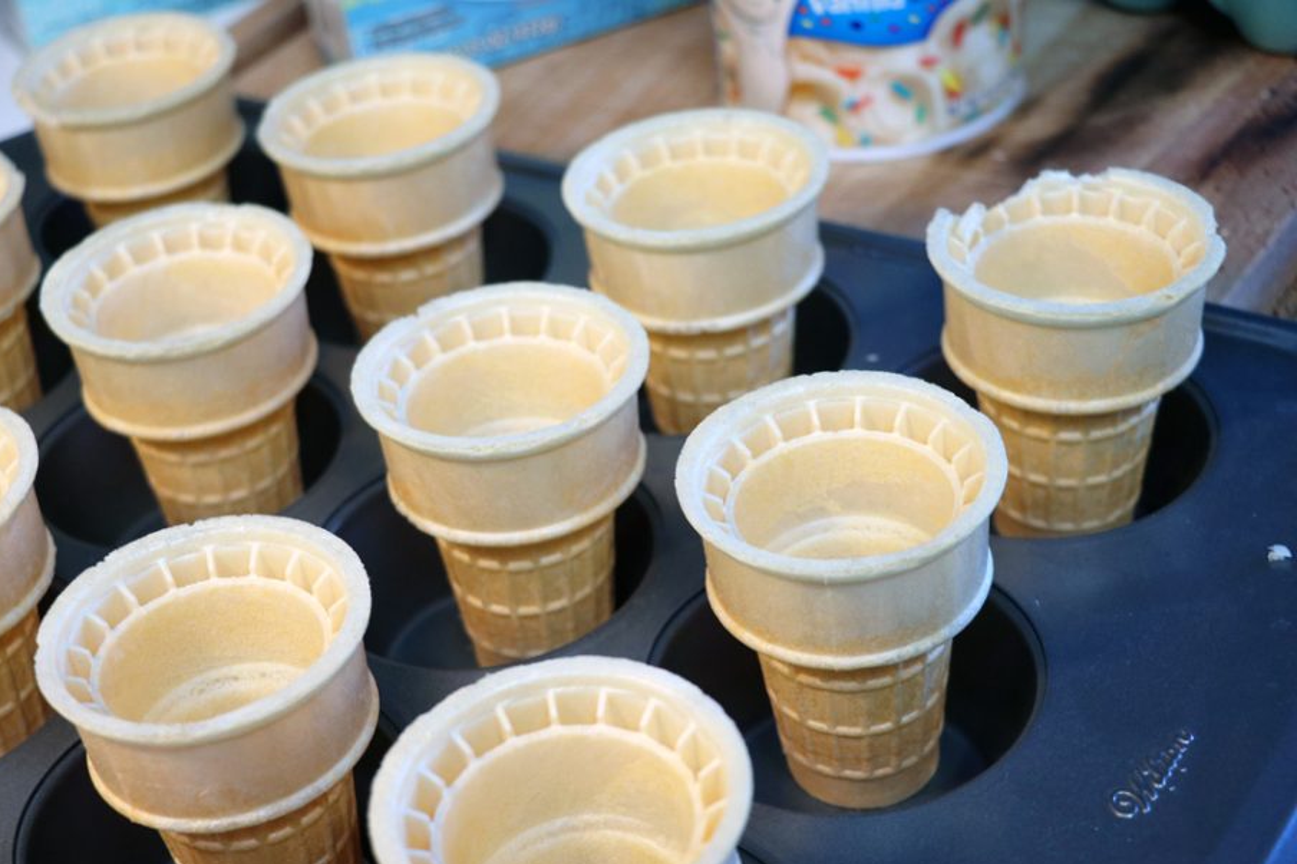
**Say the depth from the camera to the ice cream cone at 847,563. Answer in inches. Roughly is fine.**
Close to 15 in.

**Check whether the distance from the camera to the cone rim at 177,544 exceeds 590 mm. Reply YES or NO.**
NO

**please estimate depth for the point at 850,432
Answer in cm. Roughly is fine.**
Roughly 42 cm.

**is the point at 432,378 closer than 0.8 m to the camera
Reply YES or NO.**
YES

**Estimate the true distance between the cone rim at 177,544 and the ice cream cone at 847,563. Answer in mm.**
My estimate is 110 mm.

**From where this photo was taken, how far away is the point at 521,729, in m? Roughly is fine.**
The point at 521,729 sits about 0.38 m away.

